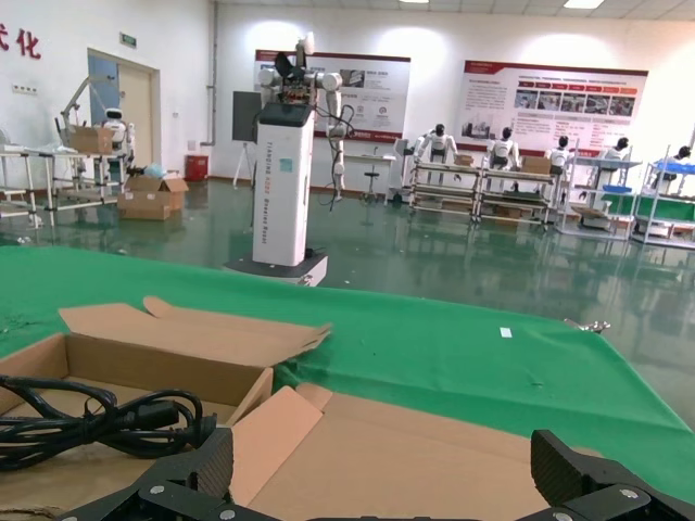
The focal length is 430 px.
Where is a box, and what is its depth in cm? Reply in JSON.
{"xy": [88, 140], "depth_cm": 477.1}
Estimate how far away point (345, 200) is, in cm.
644.3
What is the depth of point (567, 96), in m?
5.858
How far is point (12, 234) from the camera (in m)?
3.825
